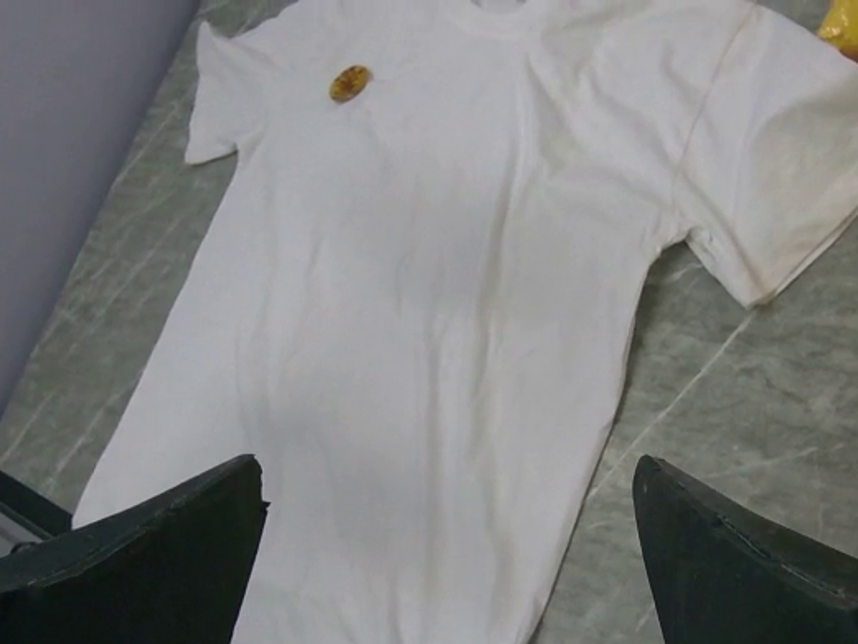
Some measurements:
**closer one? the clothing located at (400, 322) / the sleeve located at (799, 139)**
sleeve

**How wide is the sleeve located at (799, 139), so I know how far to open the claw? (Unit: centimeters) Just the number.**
13

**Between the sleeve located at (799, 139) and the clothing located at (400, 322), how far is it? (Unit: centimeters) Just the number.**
32

